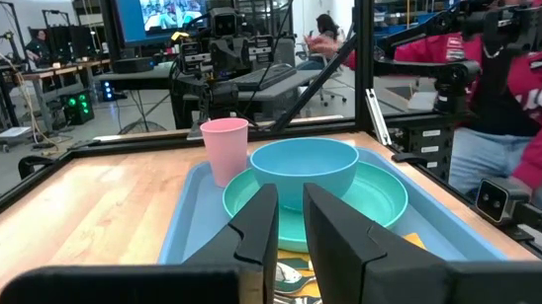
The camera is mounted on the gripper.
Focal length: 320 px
[request] Do I correct left or right to get aligned with the tray seen at (x=455, y=243)? Use a full sentence.
[reply] To grasp the tray seen at (x=455, y=243), the jaws have to slide right.
[request] Do I correct left or right to get aligned with the bowl seen at (x=297, y=162)? Use a full sentence.
[reply] To grasp the bowl seen at (x=297, y=162), the jaws have to slide right.
[request] How far in the gripper's pointing direction does the bowl seen at (x=297, y=162) lie beyond the fingertips? Use a full sentence.
[reply] To be level with the bowl seen at (x=297, y=162), the gripper must still advance 37.3 cm.
[request] How far to go forward till I'm level with the tray seen at (x=455, y=243)? Use a full sentence.
[reply] Along the gripper's pointing direction, the tray seen at (x=455, y=243) lies ahead of the fingertips by 20.4 cm.
